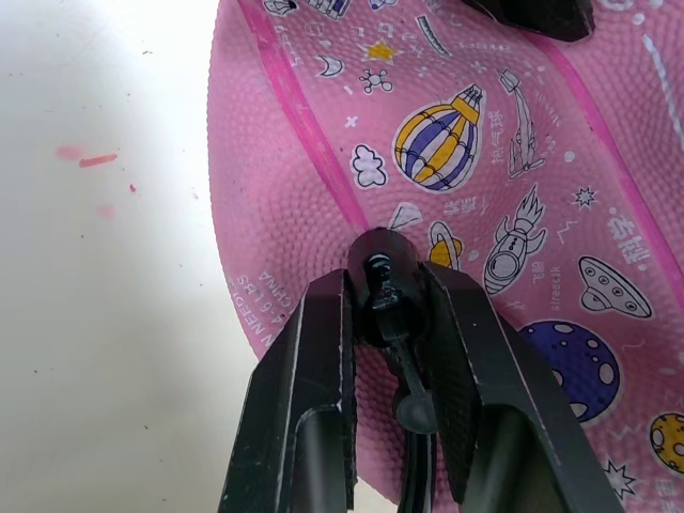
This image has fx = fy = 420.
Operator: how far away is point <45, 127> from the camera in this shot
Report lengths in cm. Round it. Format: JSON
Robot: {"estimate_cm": 18}
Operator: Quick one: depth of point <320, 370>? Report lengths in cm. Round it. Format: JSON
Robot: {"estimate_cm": 6}
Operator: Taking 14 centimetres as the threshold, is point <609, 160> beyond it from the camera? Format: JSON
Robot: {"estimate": false}
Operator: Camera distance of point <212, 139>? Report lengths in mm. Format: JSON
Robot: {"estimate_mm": 113}
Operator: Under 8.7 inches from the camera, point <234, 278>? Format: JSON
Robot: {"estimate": true}
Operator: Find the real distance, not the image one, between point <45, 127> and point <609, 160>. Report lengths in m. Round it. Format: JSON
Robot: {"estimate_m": 0.22}
